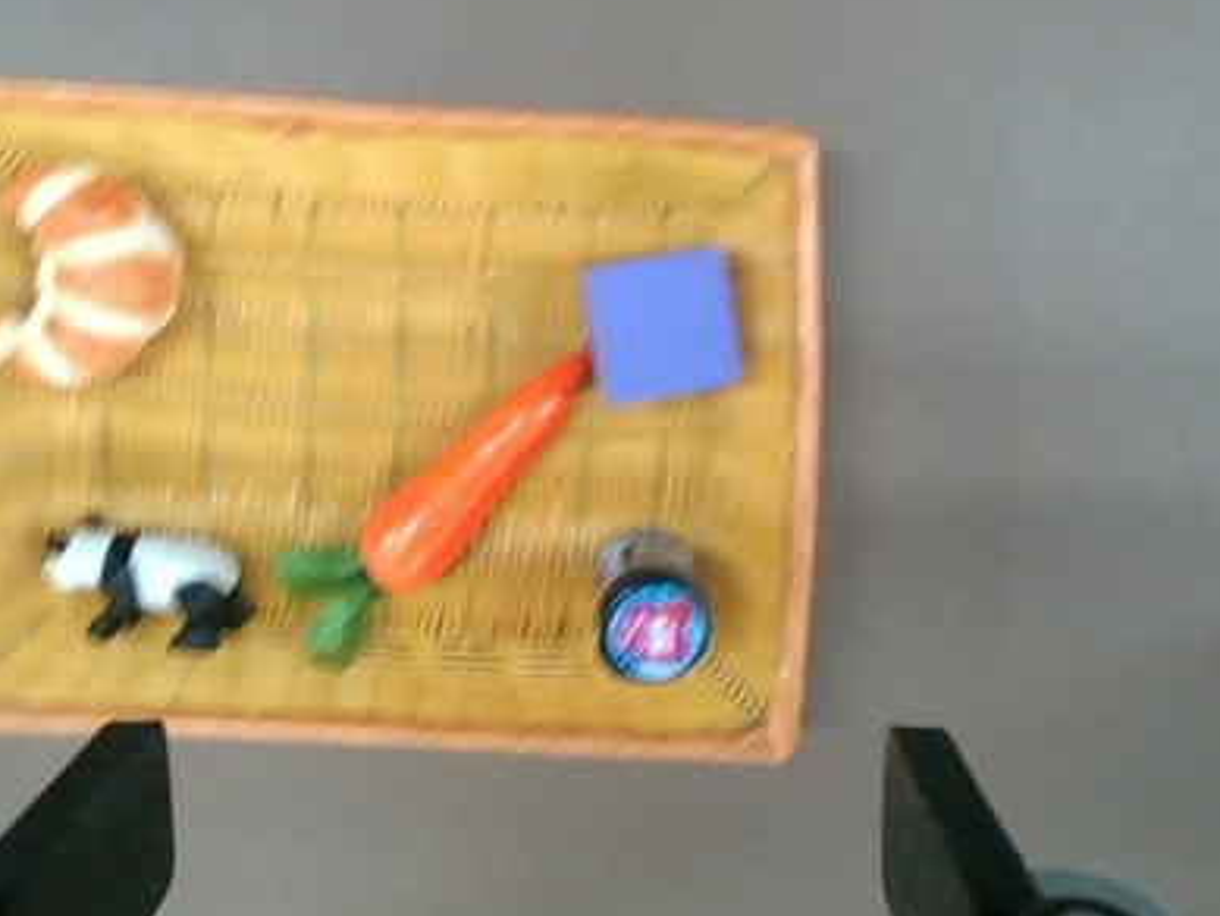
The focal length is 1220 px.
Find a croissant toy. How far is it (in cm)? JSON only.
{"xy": [108, 255], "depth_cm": 52.9}
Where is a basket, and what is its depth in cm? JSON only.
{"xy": [387, 255], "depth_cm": 58.1}
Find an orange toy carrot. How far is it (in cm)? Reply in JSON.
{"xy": [428, 522], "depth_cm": 55.2}
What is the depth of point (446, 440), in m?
0.59
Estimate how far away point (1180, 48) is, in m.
0.59
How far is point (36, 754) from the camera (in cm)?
59.9
